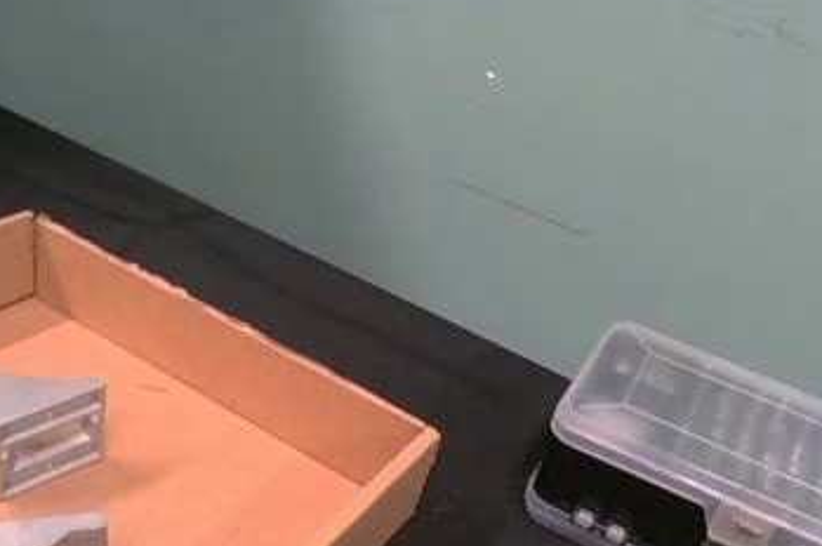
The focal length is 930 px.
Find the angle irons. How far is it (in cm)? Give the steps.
Location: (17, 422)
Edge pixels: (6, 497), (23, 375)
Size in the image = sqrt((23 - 6)^2 + (497 - 375)^2) = 123 px
Real size ≈ 4.2 cm
Distance = focal length * real size / size in the image = 930 * 4.2 / 123 = 31.8 cm
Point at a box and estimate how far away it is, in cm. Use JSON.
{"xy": [267, 396], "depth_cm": 35.9}
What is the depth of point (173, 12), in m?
0.797
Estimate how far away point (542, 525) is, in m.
0.357
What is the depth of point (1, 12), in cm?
89.5
